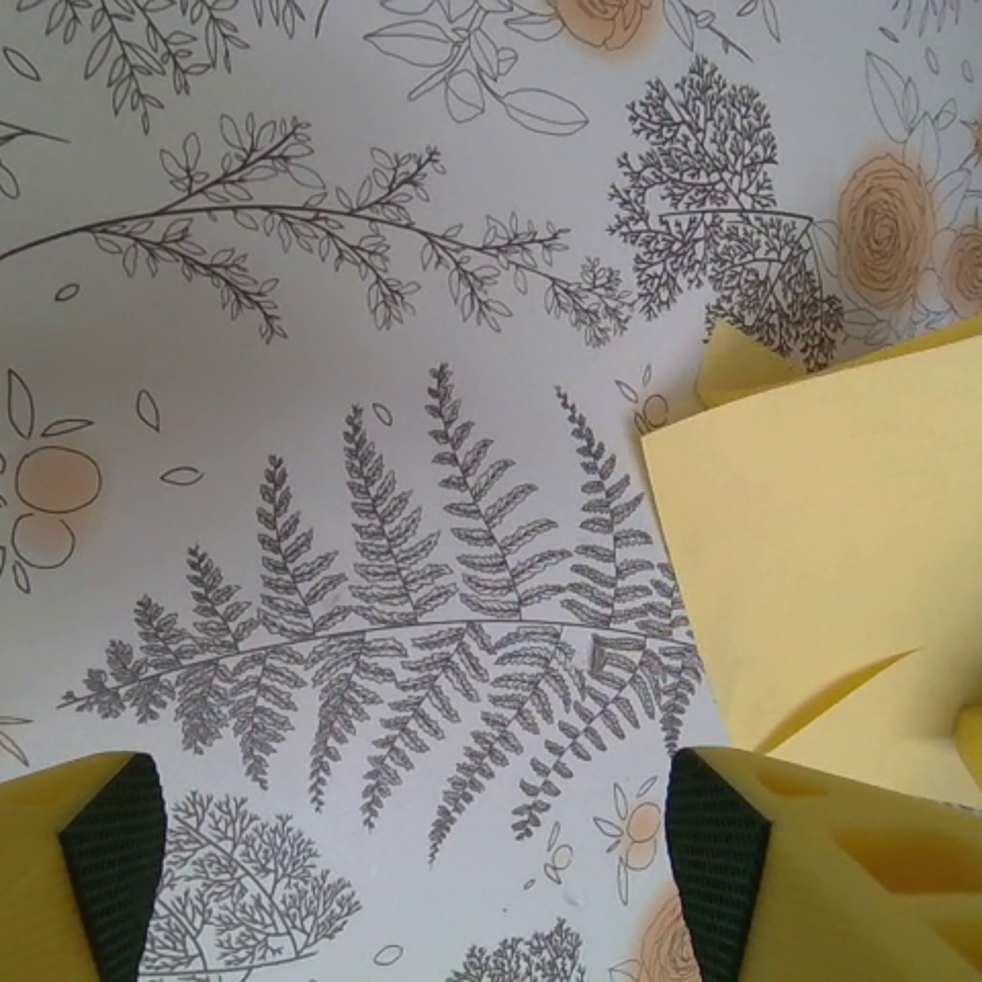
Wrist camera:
**Tell me which way, left or right, the TCP should go for the part-folded yellow sheet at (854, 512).
Options: right | left**
right

**Would the gripper still be short of the part-folded yellow sheet after advancing 6 centimetres in the direction it points?
Options: Yes | No**
Yes

